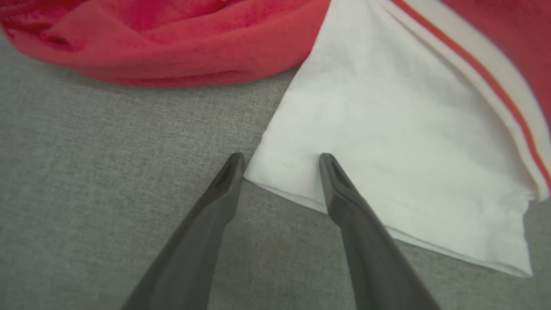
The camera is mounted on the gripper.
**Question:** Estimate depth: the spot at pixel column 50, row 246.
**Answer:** 3.4 in.

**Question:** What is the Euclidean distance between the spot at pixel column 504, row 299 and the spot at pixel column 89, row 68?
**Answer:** 8.6 in.

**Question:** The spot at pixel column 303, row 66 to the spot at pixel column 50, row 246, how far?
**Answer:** 5.6 in.

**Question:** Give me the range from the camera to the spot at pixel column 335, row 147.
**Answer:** 4.0 in.

